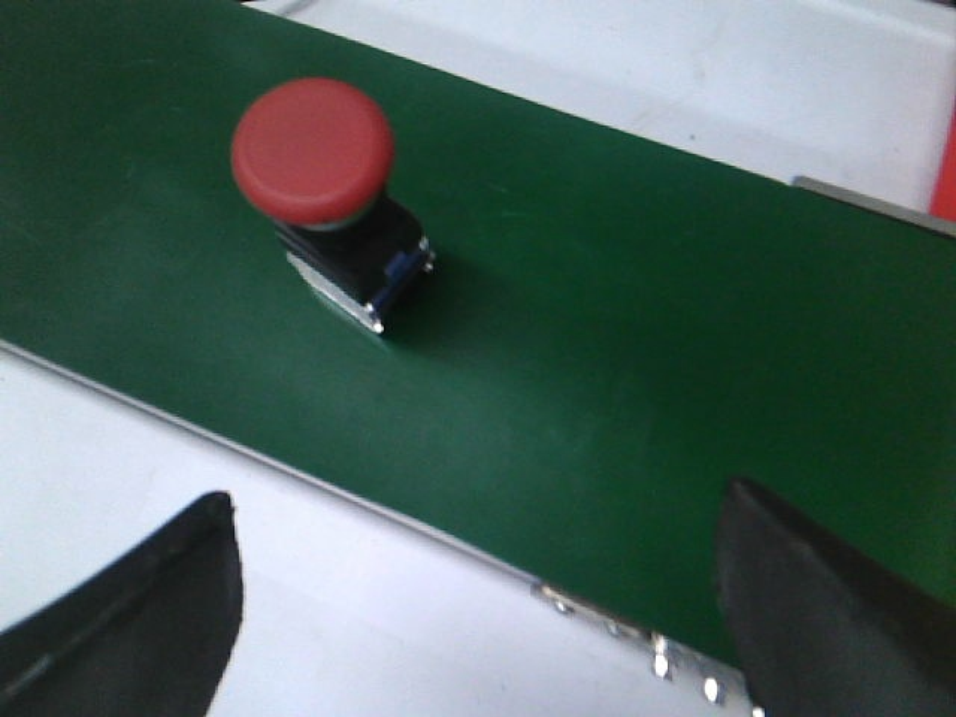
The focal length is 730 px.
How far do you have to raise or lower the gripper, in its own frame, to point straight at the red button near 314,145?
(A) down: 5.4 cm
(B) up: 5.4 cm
B
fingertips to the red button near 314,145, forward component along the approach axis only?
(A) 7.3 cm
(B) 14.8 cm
A
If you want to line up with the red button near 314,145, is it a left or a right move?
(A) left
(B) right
A
